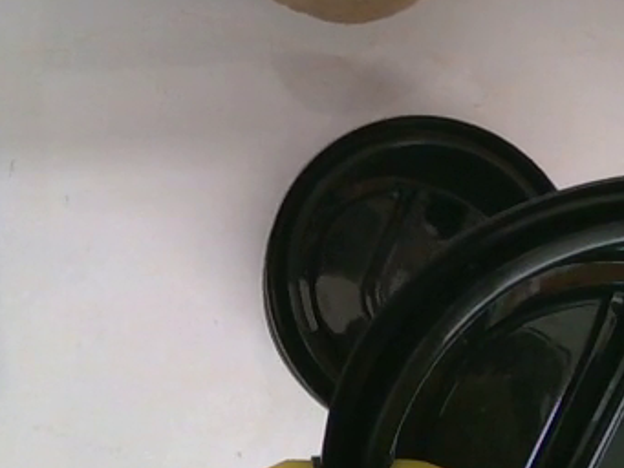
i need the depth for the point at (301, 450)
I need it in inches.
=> Roughly 10 in.
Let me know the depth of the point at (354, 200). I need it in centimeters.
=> Close to 20 cm.
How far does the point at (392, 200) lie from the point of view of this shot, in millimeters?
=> Approximately 203 mm.
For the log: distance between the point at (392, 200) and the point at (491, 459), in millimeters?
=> Around 104 mm, point to point.
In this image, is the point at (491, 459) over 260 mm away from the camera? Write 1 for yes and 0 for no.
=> 0
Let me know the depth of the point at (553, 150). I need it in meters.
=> About 0.25 m from the camera.
